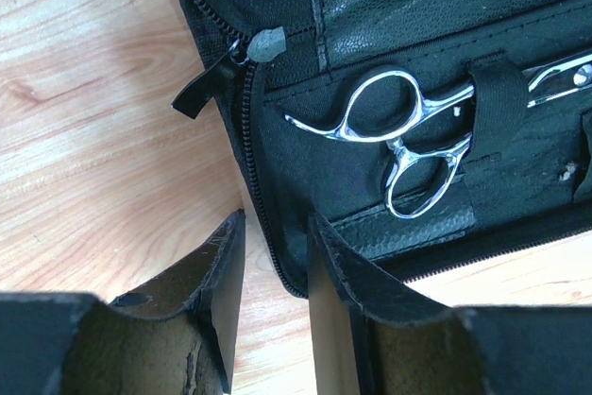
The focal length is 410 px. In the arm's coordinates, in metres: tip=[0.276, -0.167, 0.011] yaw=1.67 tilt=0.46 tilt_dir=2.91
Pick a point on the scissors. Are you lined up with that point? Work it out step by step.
Scissors: pixel (562, 77)
Spot straight below the gripper: (275, 219)
Gap right in the picture ≈ 0.098 m
Gap up in the picture ≈ 0.050 m
Picture right, in the arm's axes = (cos(yaw), sin(yaw)) = (cos(1.67), sin(1.67)) = (-0.099, 0.995)
Picture up, in the arm's axes = (-sin(yaw), cos(yaw)) = (-0.995, -0.099)
Move = gap right × picture right + gap up × picture up = 0.098 × (-0.099, 0.995) + 0.050 × (-0.995, -0.099) = (-0.059, 0.093) m
New position = tip + move = (0.276, -0.167) + (-0.059, 0.093) = (0.217, -0.074) m
Distance to move = √((-0.059)² + 0.093²) = 0.110 m
Lined up (within 0.02 m)? 0.110 ≥ 0.02, so no
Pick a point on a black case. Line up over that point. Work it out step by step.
Black case: pixel (431, 8)
Spot straight below the gripper: (275, 219)
Gap right in the picture ≈ 0.046 m
Gap up in the picture ≈ 0.073 m
Picture right, in the arm's axes = (cos(yaw), sin(yaw)) = (cos(1.67), sin(1.67)) = (-0.099, 0.995)
Picture up, in the arm's axes = (-sin(yaw), cos(yaw)) = (-0.995, -0.099)
Move = gap right × picture right + gap up × picture up = 0.046 × (-0.099, 0.995) + 0.073 × (-0.995, -0.099) = (-0.077, 0.039) m
New position = tip + move = (0.276, -0.167) + (-0.077, 0.039) = (0.199, -0.128) m
Distance to move = √((-0.077)² + 0.039²) = 0.086 m
Lined up before moving (within 0.02 m)? 0.086 ≥ 0.02, so no
